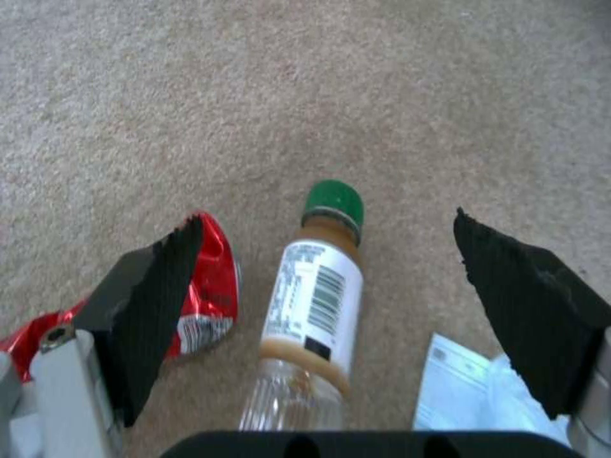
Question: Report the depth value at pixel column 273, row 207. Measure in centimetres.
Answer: 24.7 cm or so.

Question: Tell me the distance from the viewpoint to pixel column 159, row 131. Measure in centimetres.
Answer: Roughly 27.4 cm.

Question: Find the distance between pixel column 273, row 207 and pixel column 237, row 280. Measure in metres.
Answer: My estimate is 0.078 m.

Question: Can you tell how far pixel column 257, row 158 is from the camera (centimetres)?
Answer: Somewhere near 26.6 cm.

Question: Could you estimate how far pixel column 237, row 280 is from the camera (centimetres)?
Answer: Approximately 18.0 cm.

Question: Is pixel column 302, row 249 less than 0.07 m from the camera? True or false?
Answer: False.

